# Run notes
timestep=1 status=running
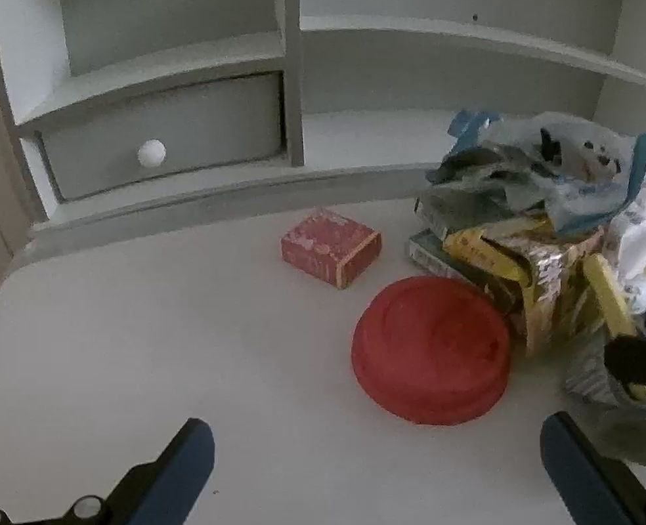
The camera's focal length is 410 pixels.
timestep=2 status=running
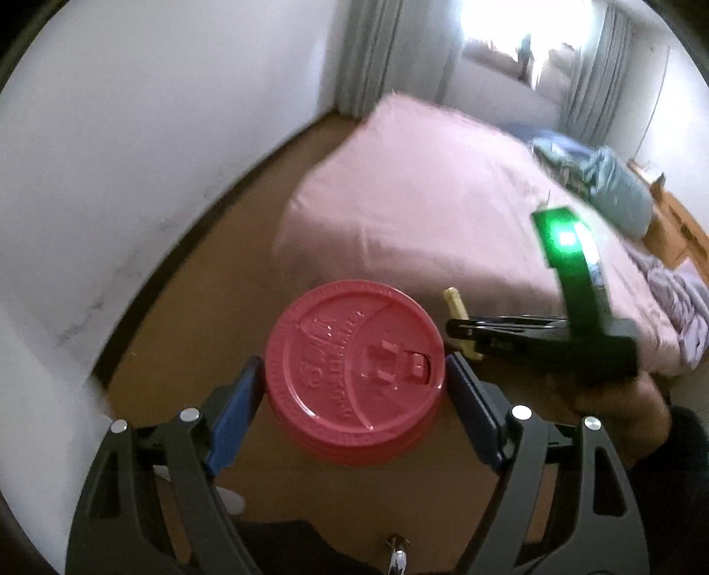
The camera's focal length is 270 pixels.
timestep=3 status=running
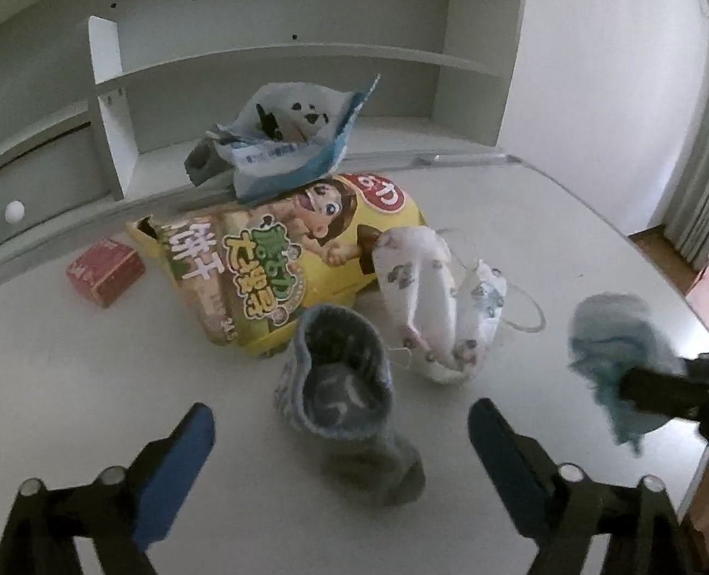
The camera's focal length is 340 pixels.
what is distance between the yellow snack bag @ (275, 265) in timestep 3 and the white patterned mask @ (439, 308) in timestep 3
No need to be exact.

7 centimetres.

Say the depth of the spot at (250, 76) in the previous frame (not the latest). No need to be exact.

87 centimetres.

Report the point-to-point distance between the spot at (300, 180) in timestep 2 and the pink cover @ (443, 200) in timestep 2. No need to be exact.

96 centimetres.

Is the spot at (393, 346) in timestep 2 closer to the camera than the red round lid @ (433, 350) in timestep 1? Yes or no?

Yes.

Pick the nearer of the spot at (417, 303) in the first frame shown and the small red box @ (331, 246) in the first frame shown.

The spot at (417, 303) in the first frame shown.

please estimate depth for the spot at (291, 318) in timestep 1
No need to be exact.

22 centimetres.

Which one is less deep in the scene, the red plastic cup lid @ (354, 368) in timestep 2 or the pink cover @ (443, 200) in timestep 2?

The red plastic cup lid.

